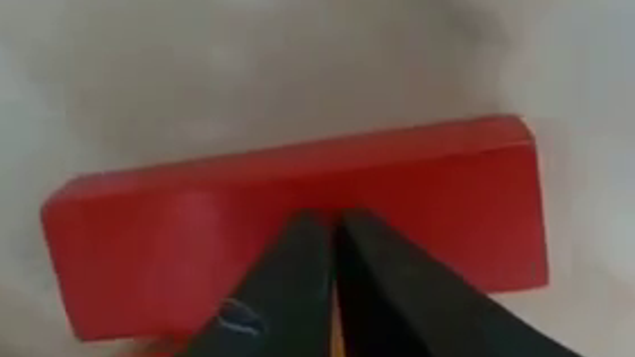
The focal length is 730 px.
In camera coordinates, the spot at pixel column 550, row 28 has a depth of 11.6 centimetres.
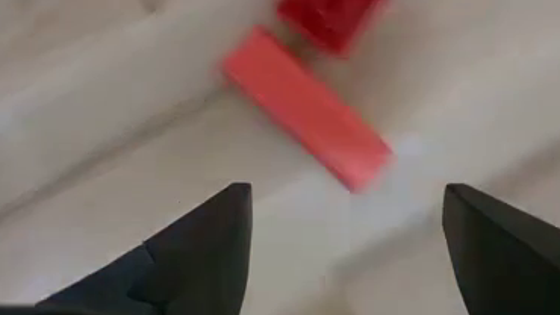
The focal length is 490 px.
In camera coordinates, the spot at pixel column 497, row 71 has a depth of 20.5 centimetres.
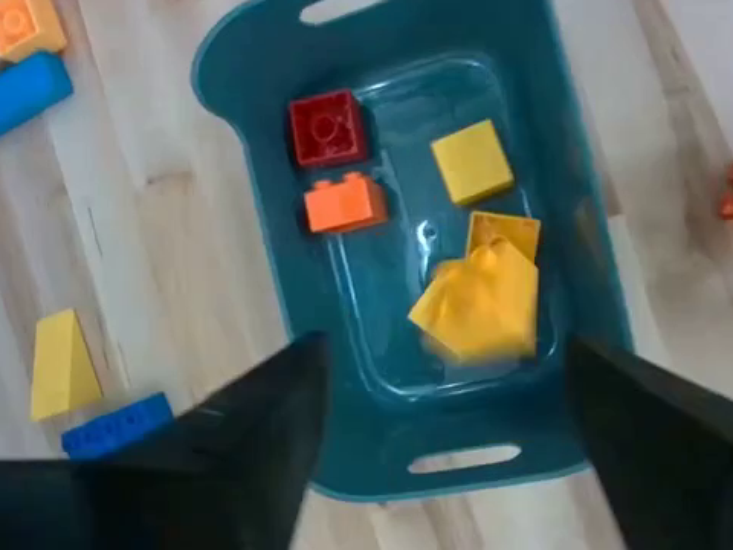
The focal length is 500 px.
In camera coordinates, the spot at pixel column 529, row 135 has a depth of 23.5 centimetres.
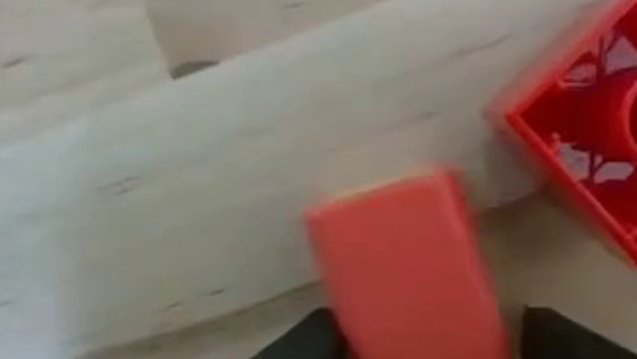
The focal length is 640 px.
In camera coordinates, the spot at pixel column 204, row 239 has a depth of 9.8 centimetres.
